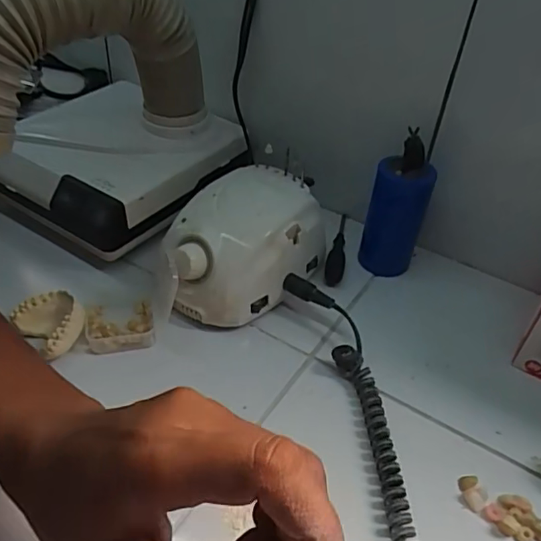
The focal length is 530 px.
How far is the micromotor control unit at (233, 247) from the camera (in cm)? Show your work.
Opposite edges: (240, 167), (240, 327)
True size ≈ 14.0 cm
Size in pixels = 327 - 167 = 160 px
Distance from the camera = focal length × true size / size in pixels = 530 × 14.0 / 160 = 46.4 cm
